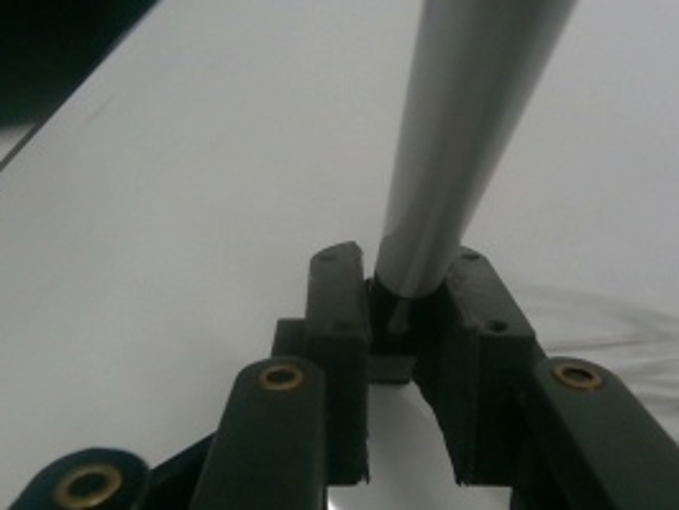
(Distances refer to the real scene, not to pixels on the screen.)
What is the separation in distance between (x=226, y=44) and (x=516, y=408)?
0.15 metres

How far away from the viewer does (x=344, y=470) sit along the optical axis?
7.9 cm

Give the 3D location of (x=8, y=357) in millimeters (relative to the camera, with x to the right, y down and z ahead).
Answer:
(-94, 29, 158)

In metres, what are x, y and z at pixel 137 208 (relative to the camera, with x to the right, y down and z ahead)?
(-0.059, -0.013, 0.163)

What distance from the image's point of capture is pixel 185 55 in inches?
7.23

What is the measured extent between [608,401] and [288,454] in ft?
0.13

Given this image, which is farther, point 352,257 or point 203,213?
point 203,213

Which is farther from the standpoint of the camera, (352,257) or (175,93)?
(175,93)

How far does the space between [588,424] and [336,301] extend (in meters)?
0.04

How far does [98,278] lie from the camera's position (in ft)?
0.52

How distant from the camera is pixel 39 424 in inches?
5.71

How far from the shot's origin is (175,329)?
0.472 feet

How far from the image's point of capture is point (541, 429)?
67 millimetres

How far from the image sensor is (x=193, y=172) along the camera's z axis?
163 mm

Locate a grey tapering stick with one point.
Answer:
(470,106)

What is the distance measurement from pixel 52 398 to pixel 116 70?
111 mm

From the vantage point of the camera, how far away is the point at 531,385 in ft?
0.24

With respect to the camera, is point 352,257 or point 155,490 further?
point 352,257
